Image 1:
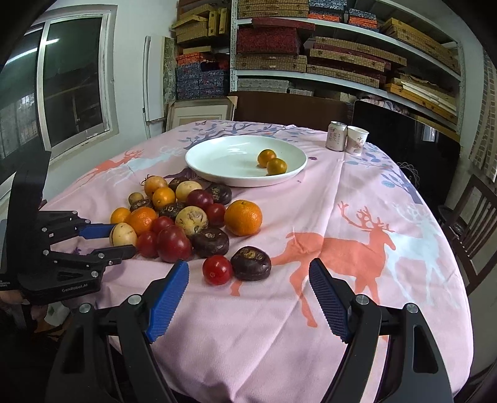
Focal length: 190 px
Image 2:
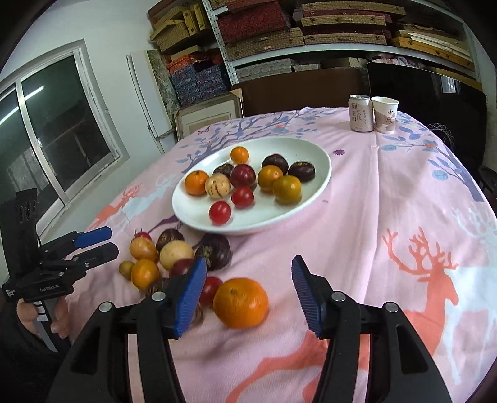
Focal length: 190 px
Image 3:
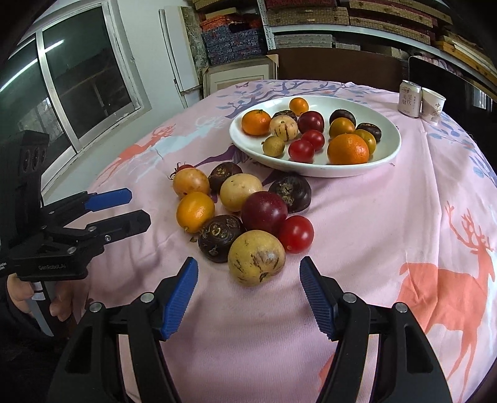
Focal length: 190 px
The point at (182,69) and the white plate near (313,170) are 1586mm apart.
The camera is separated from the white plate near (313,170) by 177mm.
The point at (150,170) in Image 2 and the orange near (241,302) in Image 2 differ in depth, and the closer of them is the orange near (241,302) in Image 2.
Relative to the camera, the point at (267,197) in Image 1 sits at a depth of 314mm.
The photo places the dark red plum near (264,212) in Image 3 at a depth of 148mm.
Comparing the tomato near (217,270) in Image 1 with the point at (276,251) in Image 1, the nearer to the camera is the tomato near (217,270) in Image 1.
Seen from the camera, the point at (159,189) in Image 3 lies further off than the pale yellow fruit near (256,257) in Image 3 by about 131mm.
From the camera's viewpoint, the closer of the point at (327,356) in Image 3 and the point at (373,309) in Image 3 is the point at (373,309) in Image 3.
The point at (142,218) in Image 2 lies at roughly 339mm from the camera.
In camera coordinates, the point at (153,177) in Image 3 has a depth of 274mm.
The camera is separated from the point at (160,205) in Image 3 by 225mm.
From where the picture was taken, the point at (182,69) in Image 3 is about 1149mm away.
